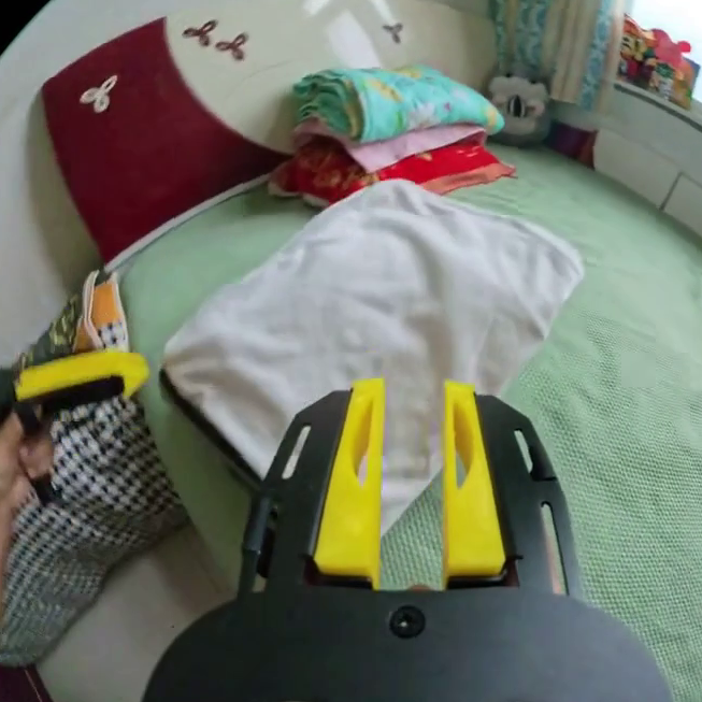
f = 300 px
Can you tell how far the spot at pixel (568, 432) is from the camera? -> 28.1 centimeters
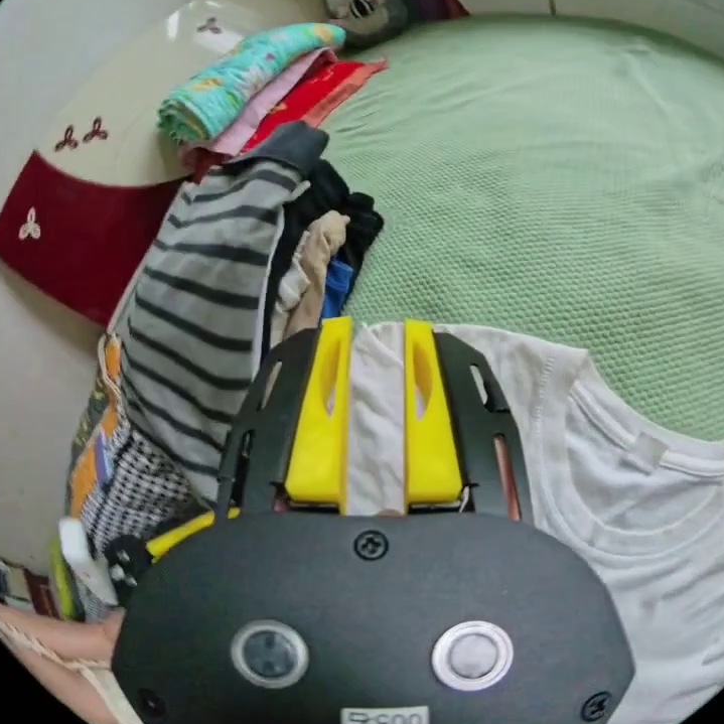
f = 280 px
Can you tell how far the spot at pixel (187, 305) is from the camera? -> 22.5 centimeters
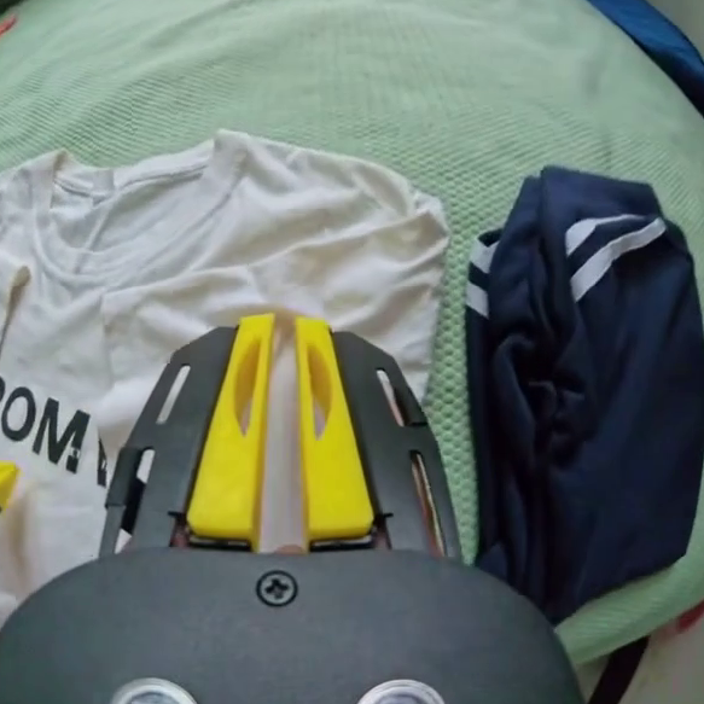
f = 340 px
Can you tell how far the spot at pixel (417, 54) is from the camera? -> 26.1 centimeters
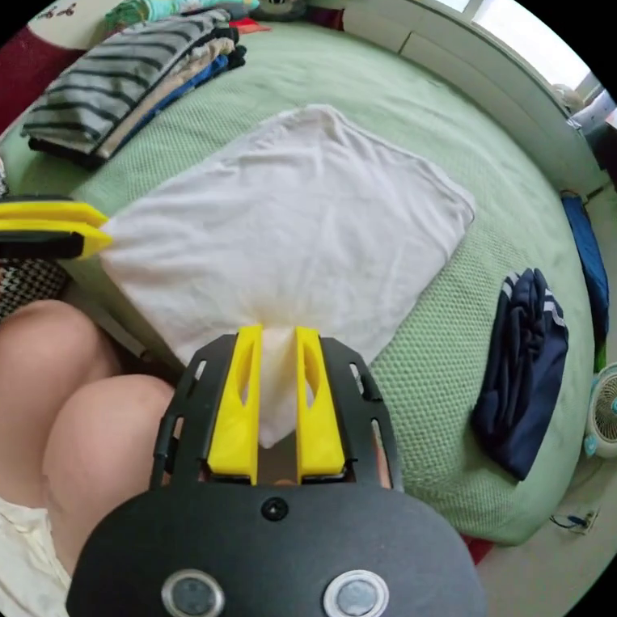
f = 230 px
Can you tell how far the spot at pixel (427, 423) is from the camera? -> 18.6 centimeters
